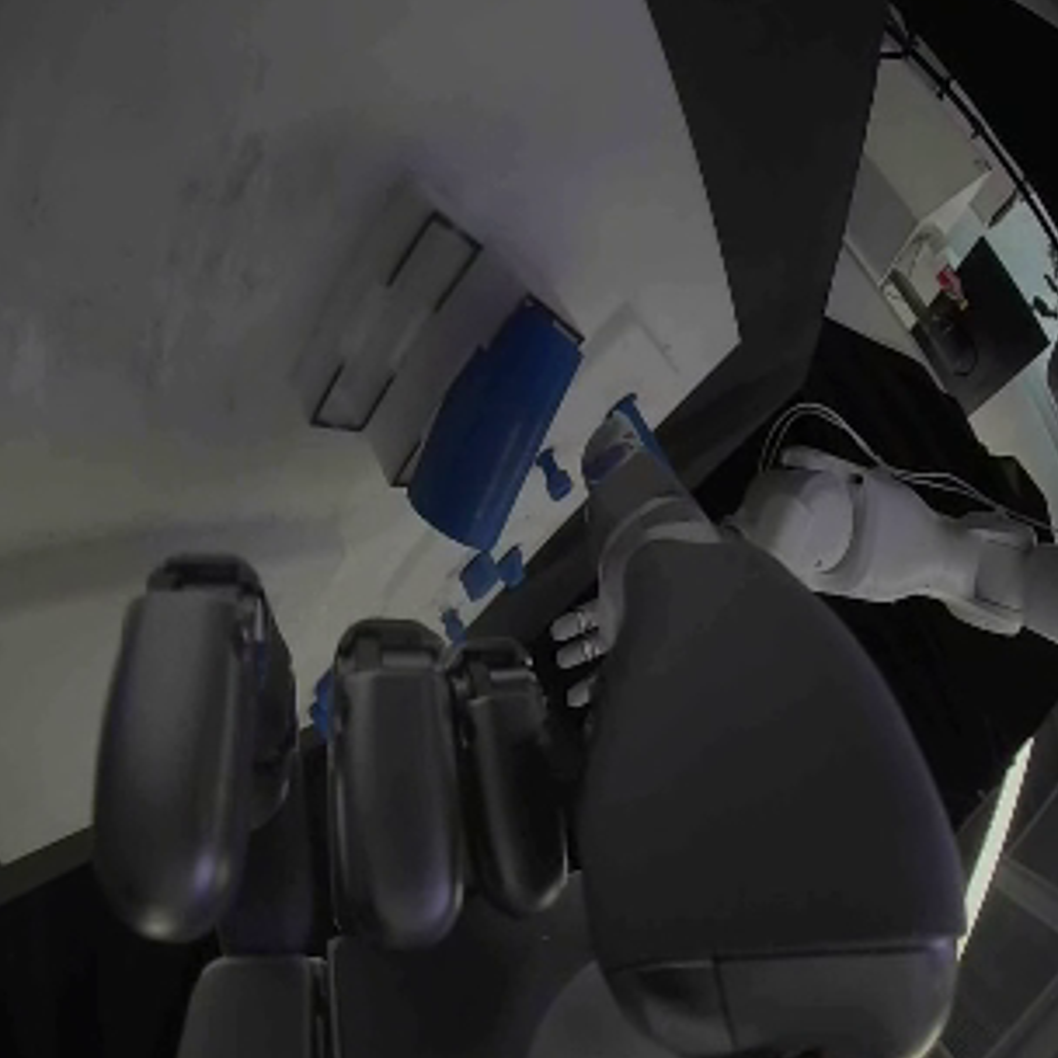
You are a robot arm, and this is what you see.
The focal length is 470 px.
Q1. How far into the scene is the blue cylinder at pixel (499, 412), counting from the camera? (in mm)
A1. Approximately 130 millimetres.

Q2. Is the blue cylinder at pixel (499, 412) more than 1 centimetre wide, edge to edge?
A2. Yes.

